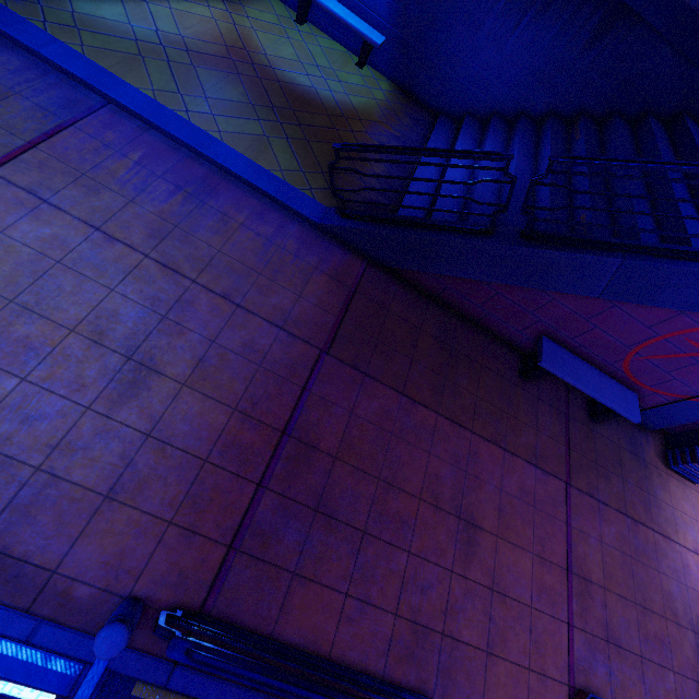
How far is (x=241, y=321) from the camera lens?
5.07 meters

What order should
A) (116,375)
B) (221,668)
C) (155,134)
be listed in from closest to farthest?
(221,668)
(116,375)
(155,134)

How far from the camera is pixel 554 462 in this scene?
6359mm

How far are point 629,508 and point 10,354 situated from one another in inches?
390

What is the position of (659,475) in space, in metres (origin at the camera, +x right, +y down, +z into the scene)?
(6.55, 2.67, 7.40)

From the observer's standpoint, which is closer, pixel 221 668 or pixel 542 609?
pixel 221 668

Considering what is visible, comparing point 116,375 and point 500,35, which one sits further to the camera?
point 500,35

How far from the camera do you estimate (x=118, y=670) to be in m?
3.17

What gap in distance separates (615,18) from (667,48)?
4.45ft

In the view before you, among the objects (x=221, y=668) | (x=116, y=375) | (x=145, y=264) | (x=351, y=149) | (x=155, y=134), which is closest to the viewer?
(x=221, y=668)

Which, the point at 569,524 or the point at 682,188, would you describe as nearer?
the point at 569,524

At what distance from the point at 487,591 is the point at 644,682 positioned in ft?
9.89

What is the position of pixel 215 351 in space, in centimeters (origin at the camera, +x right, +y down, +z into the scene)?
(-181, 2, 474)

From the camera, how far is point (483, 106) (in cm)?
955

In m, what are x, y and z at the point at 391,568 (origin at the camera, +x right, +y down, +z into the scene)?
(0.54, 2.80, 4.47)

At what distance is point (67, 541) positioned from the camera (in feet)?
11.1

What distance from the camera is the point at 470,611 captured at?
4.64 metres

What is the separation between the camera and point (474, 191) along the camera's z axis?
7.35m

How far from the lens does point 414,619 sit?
4328mm

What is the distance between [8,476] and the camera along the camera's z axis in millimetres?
3412

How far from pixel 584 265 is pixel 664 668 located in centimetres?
642

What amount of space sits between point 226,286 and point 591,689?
7.69 meters

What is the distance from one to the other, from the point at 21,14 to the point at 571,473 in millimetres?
12179
